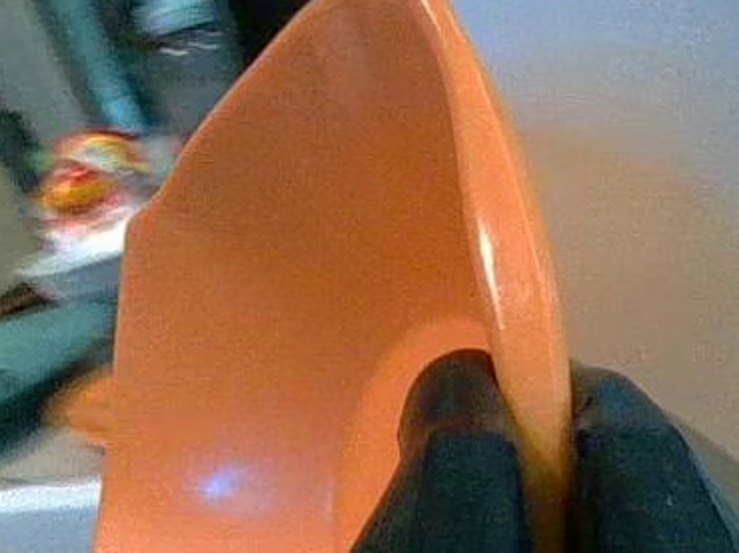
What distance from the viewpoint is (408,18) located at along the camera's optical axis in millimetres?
143

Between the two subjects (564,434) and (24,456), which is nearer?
(564,434)

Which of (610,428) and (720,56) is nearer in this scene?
(610,428)

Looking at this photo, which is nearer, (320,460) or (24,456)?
(320,460)

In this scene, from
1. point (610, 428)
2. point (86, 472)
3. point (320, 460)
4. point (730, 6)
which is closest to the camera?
point (610, 428)

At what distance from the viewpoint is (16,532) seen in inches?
13.99

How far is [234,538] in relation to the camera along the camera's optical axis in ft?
0.771

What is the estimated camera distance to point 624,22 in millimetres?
172

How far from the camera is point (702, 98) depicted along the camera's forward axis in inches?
6.74

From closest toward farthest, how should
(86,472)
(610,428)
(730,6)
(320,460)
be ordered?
(610,428), (730,6), (320,460), (86,472)

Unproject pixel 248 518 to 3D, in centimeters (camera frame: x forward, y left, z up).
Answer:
(23.6, 3.5, -7.0)

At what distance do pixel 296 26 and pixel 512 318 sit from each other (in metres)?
0.112

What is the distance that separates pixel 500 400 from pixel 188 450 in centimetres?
18.6

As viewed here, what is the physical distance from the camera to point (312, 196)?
0.207 meters

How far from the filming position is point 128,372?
0.249m

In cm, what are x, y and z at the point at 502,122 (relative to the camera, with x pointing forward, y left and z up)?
(9.0, -1.5, 1.7)

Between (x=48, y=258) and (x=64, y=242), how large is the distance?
0.121 metres

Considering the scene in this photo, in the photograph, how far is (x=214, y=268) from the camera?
241mm

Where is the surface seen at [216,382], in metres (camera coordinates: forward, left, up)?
(0.244, 0.044, -0.032)

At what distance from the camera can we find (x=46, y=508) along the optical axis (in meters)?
0.343

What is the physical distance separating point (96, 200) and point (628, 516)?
2.477 feet

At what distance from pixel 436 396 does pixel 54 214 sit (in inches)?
29.79

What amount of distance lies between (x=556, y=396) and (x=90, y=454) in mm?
347
